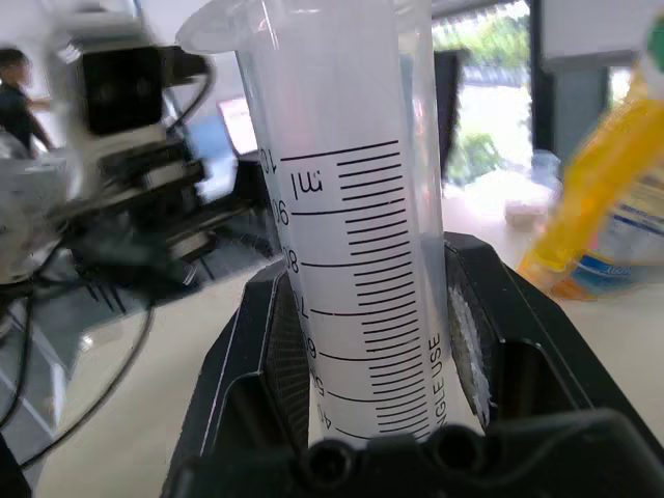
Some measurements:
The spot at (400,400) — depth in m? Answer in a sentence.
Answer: The camera sees the spot at (400,400) at a depth of 0.085 m.
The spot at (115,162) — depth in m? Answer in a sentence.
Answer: The camera sees the spot at (115,162) at a depth of 0.184 m.
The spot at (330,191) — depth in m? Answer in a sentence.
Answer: The camera sees the spot at (330,191) at a depth of 0.069 m.
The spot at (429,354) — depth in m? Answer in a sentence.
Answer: The camera sees the spot at (429,354) at a depth of 0.083 m.
